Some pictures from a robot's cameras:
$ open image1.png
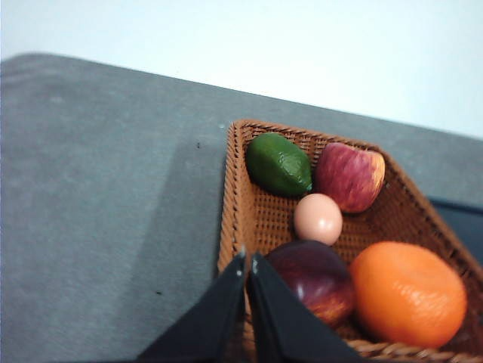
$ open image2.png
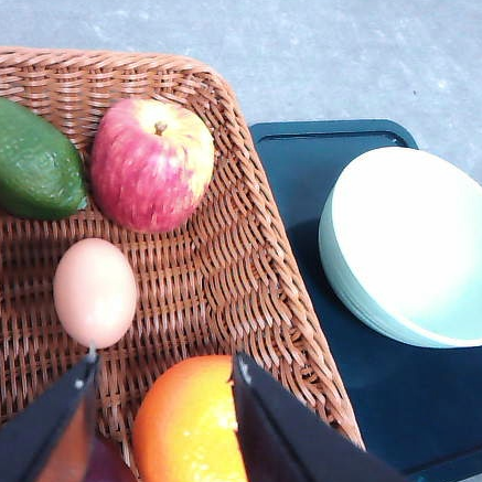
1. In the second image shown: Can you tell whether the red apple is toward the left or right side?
Left
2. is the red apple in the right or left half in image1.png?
Right
